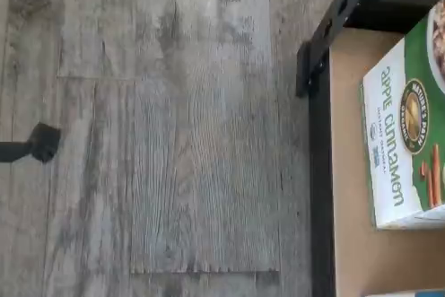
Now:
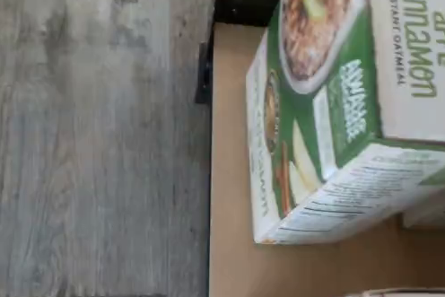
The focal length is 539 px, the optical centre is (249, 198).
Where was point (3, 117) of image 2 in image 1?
[128, 110]
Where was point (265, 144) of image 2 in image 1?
[401, 143]
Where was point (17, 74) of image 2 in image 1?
[137, 70]
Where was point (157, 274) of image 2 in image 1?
[270, 252]
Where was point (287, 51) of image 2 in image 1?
[443, 67]
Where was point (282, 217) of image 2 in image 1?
[426, 209]
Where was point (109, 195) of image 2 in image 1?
[224, 181]
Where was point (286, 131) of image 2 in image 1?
[440, 136]
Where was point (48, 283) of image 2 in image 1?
[179, 259]
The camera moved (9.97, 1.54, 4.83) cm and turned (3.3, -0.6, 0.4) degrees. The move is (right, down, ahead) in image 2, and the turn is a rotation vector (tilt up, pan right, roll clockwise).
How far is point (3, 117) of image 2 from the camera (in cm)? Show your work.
Match in image 1: (128, 110)
Lens distortion: small
Corrected for the turn = (128, 110) rotated by (-3.3, 0.6, -0.4) degrees = (134, 143)
Shift in x = 134 - 3 = 131 px
Pixels from centre = 134 - 249 = -115 px
Depth = (focal length * move right - pixels from centre * move ahead) / shift = (539 * 9.97 - (-115) * 4.83) / 131 = (5373.83 - (-555.45)) / 131 = 5929.28 / 131 = 45.3 cm
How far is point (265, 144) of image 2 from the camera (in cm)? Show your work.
Match in image 1: (401, 143)
Lens distortion: small
Corrected for the turn = (401, 143) rotated by (-3.3, 0.6, -0.4) degrees = (406, 173)
Shift in x = 406 - 265 = 141 px
Pixels from centre = 406 - 249 = 157 px
Depth = (focal length * move right - pixels from centre * move ahead) / shift = (539 * 9.97 - 157 * 4.83) / 141 = (5373.83 - 758.31) / 141 = 4615.52 / 141 = 32.7 cm
